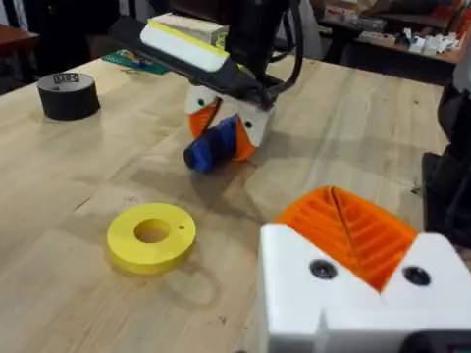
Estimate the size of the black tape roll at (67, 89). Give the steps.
Real span ≈ 7.9 cm
Edge pixels: (43, 101), (95, 90)
Apparent span = √((95 - 43)² + (101 - 90)²) = 53 px
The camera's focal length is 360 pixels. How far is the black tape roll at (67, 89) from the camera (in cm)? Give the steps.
Depth = focal length × real span / apparent span = 360 × 7.9 / 53 = 53.7 cm
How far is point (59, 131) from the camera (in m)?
0.536
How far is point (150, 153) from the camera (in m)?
0.511
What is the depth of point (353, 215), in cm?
14.5
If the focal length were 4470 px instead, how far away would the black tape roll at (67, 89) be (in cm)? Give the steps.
Depth = focal length × real span / apparent span = 4470 × 7.9 / 53 = 666.3 cm
